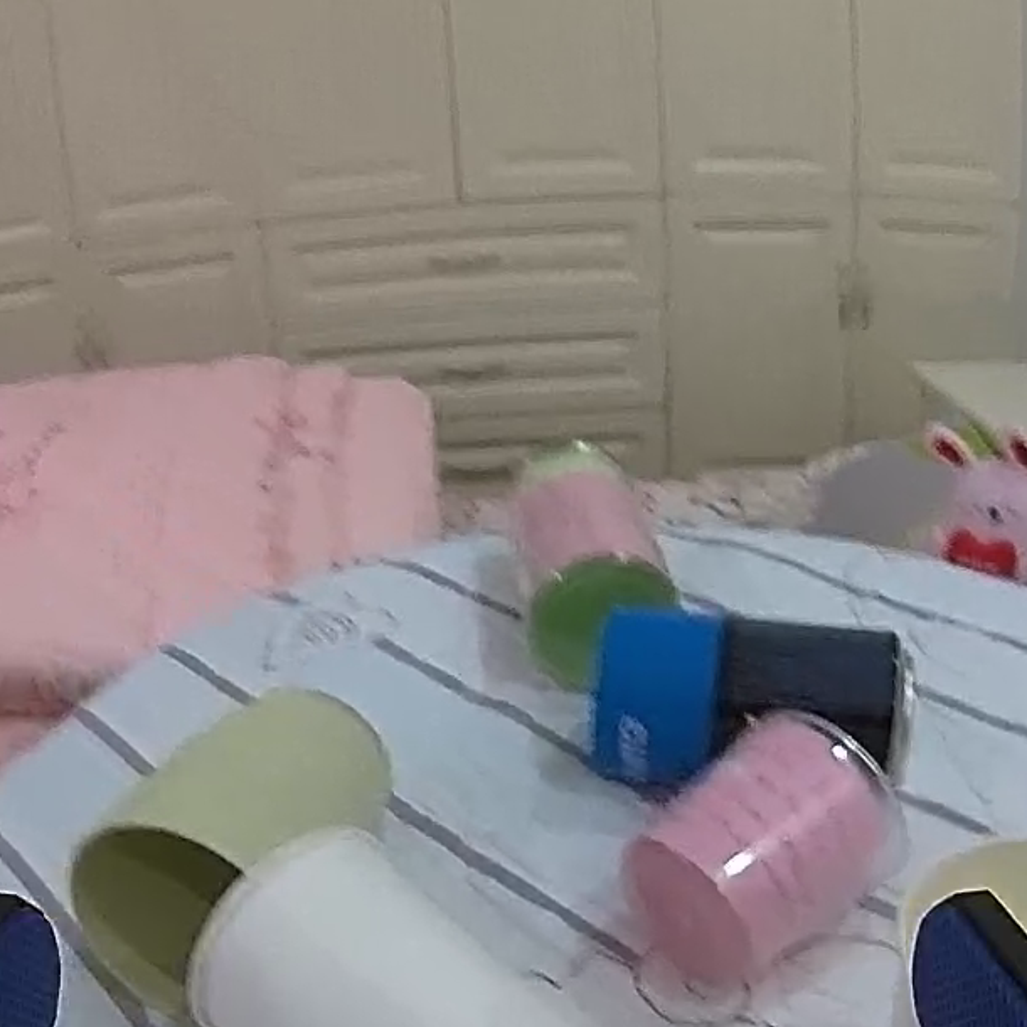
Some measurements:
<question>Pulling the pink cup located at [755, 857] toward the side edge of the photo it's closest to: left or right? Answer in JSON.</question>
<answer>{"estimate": "right"}</answer>
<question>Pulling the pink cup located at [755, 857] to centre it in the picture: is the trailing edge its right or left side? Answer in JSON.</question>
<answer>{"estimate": "right"}</answer>
